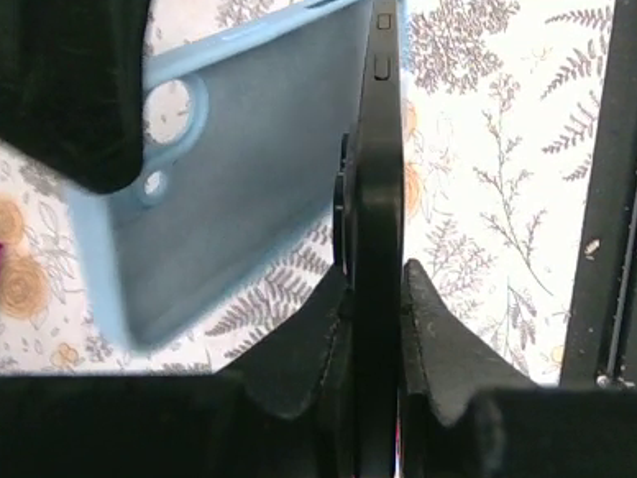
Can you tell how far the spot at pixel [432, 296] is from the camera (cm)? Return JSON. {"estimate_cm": 11.7}
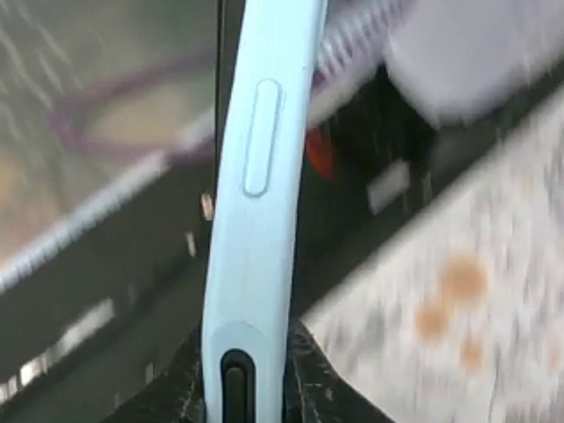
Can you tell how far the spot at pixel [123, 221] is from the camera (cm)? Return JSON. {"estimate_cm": 48.6}
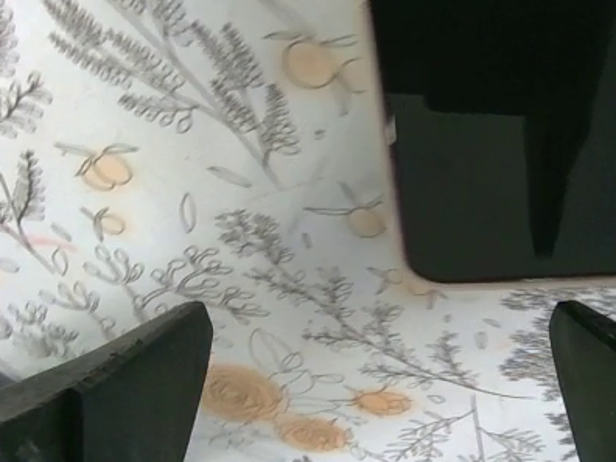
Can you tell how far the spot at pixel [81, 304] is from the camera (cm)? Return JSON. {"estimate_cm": 20.2}
